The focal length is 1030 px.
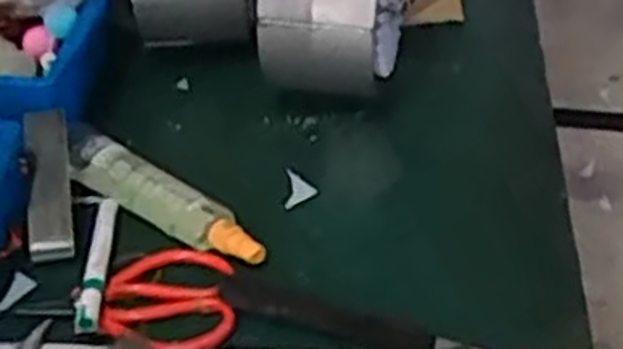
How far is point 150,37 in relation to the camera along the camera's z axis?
0.951 meters

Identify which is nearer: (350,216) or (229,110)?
(350,216)

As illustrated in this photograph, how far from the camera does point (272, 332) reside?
715 millimetres

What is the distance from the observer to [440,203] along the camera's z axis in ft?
2.697

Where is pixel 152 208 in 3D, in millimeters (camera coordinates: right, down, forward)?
(-121, 26, 797)

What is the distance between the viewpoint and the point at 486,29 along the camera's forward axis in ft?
3.328

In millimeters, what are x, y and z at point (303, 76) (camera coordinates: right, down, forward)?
(-7, -86, 904)

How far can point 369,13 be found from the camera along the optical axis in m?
0.841

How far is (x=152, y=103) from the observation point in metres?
0.924

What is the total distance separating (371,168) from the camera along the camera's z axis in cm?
85.3

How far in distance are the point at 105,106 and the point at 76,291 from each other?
0.207 m

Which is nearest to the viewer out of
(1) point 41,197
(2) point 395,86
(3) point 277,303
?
(3) point 277,303

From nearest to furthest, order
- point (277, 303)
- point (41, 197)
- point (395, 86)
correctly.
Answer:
point (277, 303) < point (41, 197) < point (395, 86)

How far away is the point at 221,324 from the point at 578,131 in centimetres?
123.3

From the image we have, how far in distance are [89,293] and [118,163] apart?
0.126m

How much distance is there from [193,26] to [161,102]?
7.9 cm

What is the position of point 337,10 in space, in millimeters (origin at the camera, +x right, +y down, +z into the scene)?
(22, -138, 861)

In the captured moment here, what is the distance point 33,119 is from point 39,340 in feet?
0.595

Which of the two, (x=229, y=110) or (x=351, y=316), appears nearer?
(x=351, y=316)

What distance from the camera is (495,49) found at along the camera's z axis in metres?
0.995

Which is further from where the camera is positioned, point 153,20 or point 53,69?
point 153,20

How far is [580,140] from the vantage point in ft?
6.013

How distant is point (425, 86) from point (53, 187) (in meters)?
0.335
